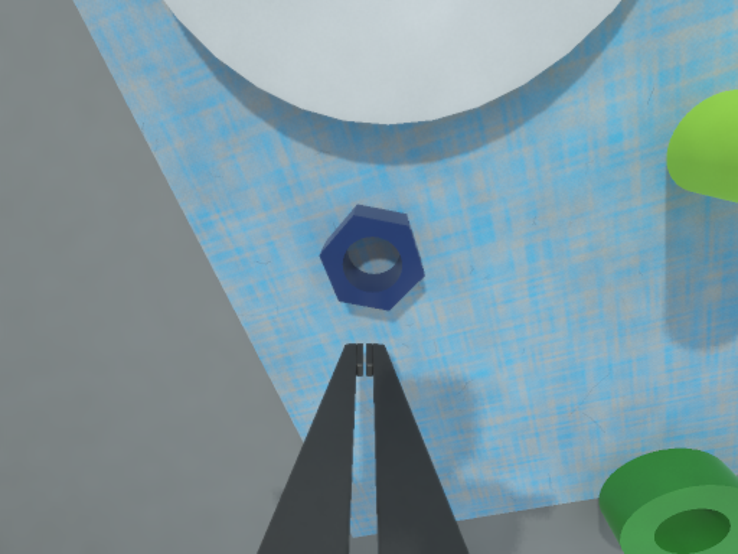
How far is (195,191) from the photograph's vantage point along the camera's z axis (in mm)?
136

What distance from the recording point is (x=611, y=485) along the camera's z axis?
0.591ft

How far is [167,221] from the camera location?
0.466ft

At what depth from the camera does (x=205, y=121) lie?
0.414ft

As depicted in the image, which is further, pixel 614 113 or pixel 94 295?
pixel 94 295

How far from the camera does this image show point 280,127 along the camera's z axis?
12.6 centimetres

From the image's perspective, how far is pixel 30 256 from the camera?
5.93 inches

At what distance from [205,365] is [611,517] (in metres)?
0.206

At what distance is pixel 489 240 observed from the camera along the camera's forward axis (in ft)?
0.454

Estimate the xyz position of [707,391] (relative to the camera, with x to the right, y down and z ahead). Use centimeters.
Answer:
(14.7, 5.0, 16.1)

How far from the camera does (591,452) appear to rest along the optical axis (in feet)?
0.582

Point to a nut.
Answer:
(366,283)

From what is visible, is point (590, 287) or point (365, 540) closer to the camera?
point (590, 287)

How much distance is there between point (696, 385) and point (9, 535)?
1.266 feet

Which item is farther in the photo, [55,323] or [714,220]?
[55,323]

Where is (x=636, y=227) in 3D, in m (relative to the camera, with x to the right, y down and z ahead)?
(0.097, -0.018, 0.134)

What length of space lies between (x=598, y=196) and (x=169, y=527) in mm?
278

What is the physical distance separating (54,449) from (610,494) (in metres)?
0.285
